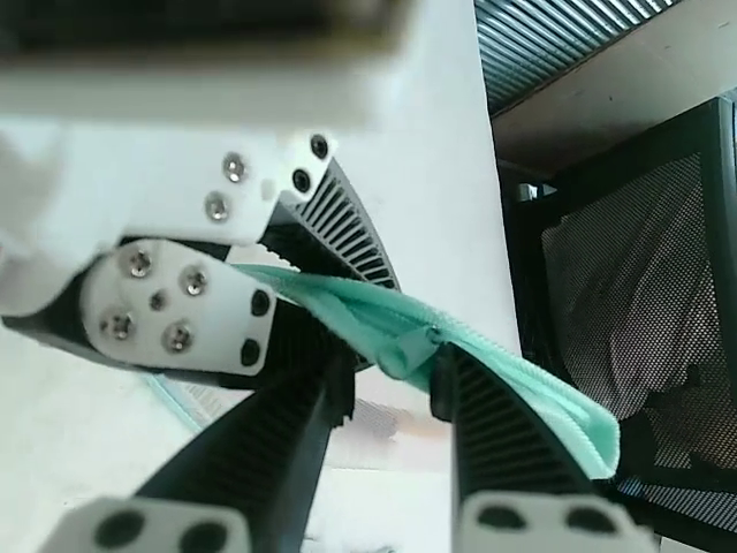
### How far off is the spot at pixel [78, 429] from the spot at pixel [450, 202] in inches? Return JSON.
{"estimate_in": 13.0}

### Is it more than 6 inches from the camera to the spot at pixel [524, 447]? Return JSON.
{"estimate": false}

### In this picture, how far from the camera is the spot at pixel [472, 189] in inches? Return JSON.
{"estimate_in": 19.2}

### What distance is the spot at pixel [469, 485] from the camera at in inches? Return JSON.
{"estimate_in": 3.3}

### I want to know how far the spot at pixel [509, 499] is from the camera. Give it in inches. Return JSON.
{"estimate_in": 3.1}

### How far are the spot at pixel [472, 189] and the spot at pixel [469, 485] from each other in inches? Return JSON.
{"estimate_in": 16.8}

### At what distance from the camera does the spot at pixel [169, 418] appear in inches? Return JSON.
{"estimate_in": 11.0}

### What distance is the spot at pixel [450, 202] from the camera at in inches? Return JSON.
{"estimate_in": 18.2}

